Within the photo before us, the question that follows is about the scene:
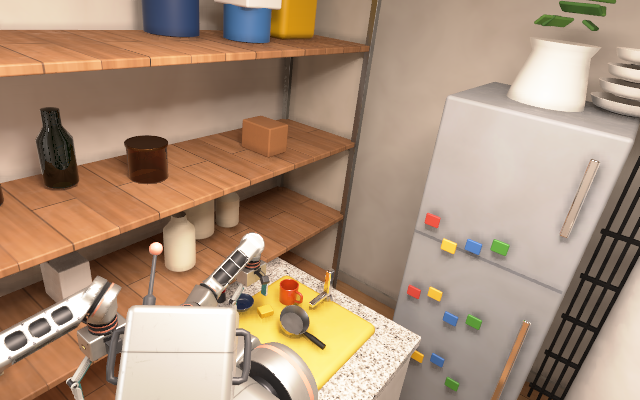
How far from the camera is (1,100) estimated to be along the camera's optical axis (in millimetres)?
1443

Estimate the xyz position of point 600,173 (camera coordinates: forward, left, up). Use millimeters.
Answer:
(1352, -884, 83)

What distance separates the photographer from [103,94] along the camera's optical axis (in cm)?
171.1

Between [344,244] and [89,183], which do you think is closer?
[89,183]

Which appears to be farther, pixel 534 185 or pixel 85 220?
pixel 534 185

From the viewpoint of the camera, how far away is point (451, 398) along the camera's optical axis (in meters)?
1.970

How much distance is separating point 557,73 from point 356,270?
7.080 feet

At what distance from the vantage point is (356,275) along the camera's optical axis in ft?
11.033

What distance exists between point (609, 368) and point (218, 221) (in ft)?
6.010

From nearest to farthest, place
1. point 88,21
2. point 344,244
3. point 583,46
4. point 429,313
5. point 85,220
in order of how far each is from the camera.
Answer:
1. point 85,220
2. point 583,46
3. point 88,21
4. point 429,313
5. point 344,244

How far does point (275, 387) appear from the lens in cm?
95.3

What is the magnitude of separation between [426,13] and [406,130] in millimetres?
688

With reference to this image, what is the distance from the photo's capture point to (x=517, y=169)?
59.04 inches

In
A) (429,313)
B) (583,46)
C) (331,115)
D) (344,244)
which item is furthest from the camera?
(344,244)

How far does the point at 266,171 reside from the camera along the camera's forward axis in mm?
1841

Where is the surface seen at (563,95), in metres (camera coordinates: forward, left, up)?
(1.525, -0.865, 0.371)

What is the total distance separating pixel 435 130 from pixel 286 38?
1151 millimetres

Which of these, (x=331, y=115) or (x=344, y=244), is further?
(x=344, y=244)

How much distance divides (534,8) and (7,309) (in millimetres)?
2648

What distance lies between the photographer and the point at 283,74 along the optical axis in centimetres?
251.8

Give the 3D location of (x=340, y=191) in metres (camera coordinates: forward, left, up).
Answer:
(2.518, -0.120, 0.050)

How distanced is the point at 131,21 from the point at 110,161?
1.846ft

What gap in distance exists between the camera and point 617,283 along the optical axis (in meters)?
2.267
